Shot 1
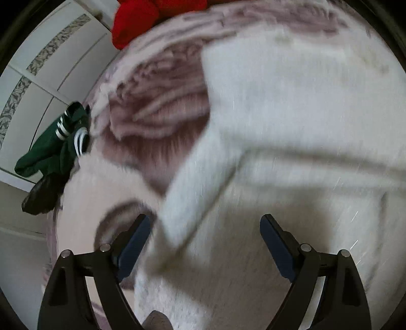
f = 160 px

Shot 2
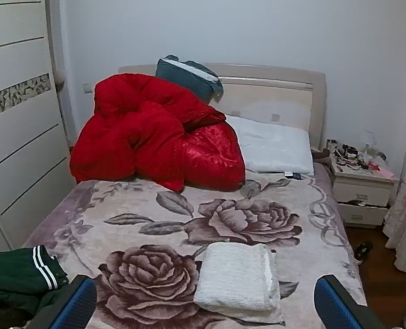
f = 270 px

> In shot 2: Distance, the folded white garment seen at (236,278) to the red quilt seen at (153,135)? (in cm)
Looks like 84.4 centimetres.
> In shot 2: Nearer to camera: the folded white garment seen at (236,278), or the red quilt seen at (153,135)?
The folded white garment, it seems.
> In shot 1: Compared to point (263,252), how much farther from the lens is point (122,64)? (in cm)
I'd say 35.7 centimetres.
